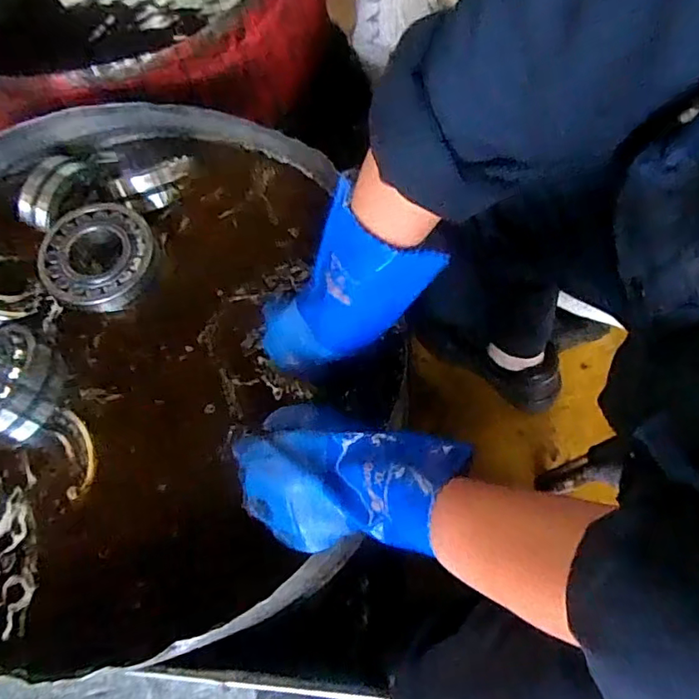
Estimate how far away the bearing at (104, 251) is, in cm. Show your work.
Edges: (36, 258), (156, 257)
True span ≈ 12.4 cm
Apparent span = √((156 - 36)² + (258 - 257)²) = 120 px
Focal length ≈ 550 px
Distance from the camera = focal length × true span / apparent span = 550 × 12.4 / 120 = 56.8 cm
